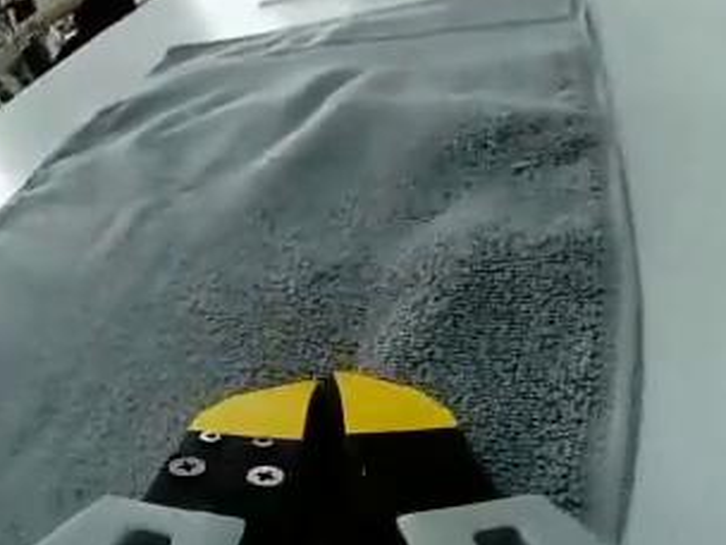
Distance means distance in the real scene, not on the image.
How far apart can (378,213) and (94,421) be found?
0.118 m

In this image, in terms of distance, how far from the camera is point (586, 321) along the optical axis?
0.121 meters

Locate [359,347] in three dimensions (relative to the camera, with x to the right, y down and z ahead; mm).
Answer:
(-1, 21, 138)

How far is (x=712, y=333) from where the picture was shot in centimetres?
10.5

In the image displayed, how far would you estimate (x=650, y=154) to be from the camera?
0.499ft

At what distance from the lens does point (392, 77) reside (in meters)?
0.239

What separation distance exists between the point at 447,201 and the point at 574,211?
0.043m

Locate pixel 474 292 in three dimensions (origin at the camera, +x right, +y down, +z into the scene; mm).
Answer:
(31, 6, 139)

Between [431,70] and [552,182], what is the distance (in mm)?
108

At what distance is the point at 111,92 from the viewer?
16.18 inches

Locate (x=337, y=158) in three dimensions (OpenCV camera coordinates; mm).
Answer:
(-10, -46, 200)

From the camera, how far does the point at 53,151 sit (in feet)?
1.130

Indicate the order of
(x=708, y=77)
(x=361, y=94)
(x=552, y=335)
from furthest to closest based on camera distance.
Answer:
(x=361, y=94) → (x=708, y=77) → (x=552, y=335)

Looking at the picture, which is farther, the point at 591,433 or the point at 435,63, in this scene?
the point at 435,63

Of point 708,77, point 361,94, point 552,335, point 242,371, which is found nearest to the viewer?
point 552,335

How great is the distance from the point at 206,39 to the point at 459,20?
0.894 feet

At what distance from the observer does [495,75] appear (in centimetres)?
21.5

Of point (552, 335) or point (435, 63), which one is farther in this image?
point (435, 63)

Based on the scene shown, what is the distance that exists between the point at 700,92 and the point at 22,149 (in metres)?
0.509

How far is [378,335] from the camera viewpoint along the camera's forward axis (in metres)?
0.139

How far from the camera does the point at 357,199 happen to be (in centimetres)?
18.1

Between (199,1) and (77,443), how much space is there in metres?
0.667

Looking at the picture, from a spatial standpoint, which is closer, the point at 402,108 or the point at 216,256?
the point at 216,256
